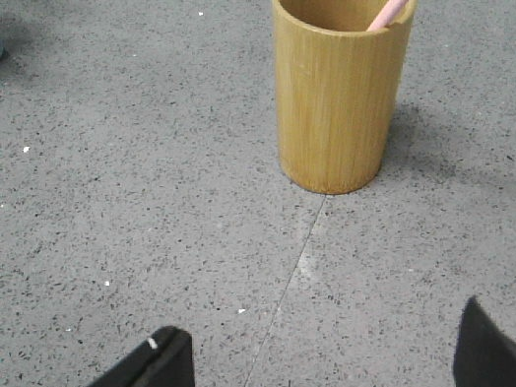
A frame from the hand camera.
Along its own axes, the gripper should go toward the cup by 1.0cm right and 5.7cm up.
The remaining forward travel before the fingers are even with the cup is 18.3cm.
